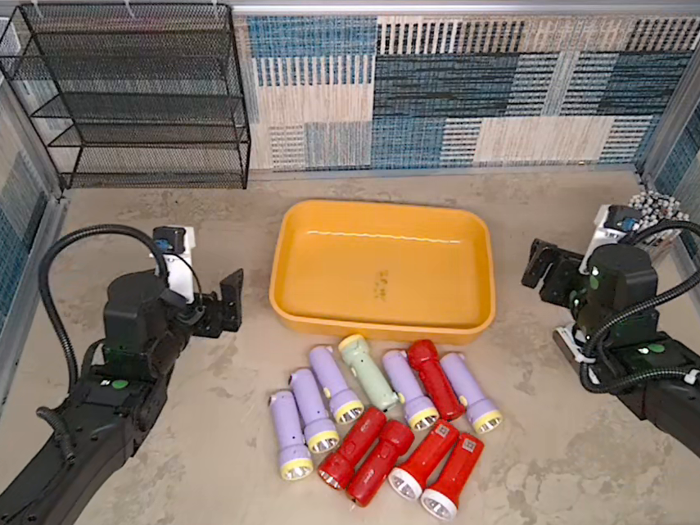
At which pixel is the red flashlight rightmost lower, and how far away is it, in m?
(440, 499), 0.798 m
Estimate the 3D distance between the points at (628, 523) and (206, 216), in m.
0.829
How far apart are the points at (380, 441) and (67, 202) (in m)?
0.765
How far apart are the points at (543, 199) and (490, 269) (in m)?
0.280
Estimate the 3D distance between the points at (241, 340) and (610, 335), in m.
0.562
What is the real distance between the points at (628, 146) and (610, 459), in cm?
63.5
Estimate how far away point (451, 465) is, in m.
0.849
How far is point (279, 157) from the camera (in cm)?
123.2
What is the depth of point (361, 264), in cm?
106.5
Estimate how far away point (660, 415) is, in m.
0.592
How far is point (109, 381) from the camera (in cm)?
62.9
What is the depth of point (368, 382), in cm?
92.3
